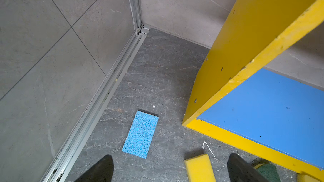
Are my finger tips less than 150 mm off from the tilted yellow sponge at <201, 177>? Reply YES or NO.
NO

